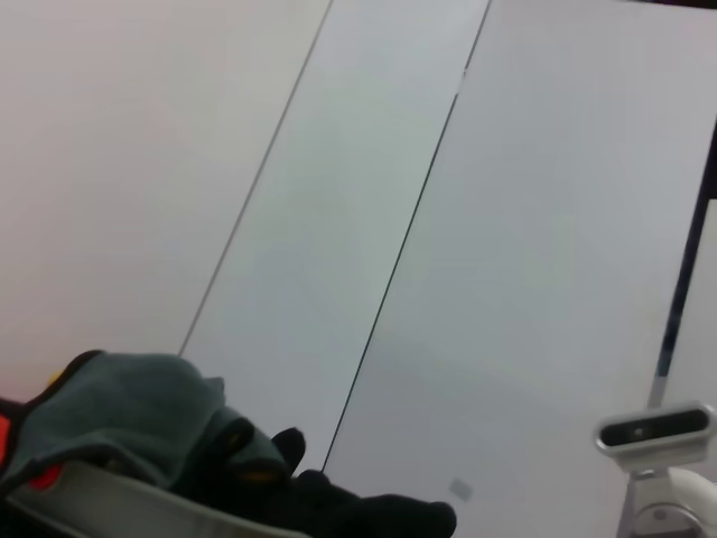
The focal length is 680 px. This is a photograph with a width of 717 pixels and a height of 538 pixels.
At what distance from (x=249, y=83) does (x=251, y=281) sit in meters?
0.194

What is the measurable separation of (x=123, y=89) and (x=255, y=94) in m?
0.168

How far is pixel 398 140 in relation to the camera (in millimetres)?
961

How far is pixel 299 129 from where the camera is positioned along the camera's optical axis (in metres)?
0.736

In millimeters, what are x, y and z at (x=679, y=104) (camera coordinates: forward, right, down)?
(1052, 501, -256)

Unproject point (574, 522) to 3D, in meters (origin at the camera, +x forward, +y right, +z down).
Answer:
(0.881, 0.285, 0.321)

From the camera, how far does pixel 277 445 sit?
43.5cm

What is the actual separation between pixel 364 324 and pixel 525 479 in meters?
0.297

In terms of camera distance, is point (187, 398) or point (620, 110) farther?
point (620, 110)

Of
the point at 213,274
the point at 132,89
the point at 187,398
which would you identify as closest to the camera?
the point at 187,398

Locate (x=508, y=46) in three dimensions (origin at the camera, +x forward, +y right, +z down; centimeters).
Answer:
(114.7, 26.2, -37.7)

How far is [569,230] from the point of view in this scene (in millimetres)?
1016

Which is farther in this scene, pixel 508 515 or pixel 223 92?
pixel 508 515

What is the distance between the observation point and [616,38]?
1112 mm

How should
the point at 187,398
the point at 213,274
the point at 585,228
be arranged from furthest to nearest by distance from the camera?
the point at 585,228, the point at 213,274, the point at 187,398

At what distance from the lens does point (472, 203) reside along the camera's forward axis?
1.062 meters

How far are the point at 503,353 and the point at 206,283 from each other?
0.500 m

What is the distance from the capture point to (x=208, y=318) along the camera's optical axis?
64.2 cm

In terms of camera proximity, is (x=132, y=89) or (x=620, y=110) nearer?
(x=132, y=89)

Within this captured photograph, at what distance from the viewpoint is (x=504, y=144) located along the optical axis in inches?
42.77

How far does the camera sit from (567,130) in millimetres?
1073

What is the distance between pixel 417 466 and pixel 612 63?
701mm

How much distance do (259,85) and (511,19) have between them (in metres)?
0.664
